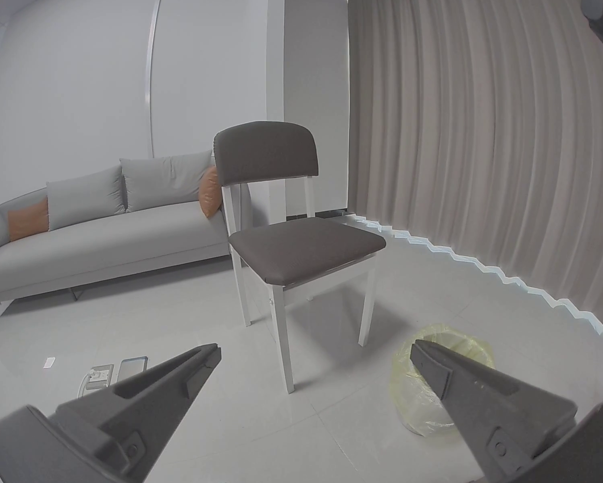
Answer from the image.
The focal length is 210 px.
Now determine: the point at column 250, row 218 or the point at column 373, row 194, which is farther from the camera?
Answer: the point at column 373, row 194
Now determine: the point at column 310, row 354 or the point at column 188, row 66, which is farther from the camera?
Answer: the point at column 188, row 66
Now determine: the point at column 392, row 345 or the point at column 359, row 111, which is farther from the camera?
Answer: the point at column 359, row 111
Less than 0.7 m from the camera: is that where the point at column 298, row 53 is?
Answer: no
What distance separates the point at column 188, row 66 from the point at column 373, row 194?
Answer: around 2.16 m
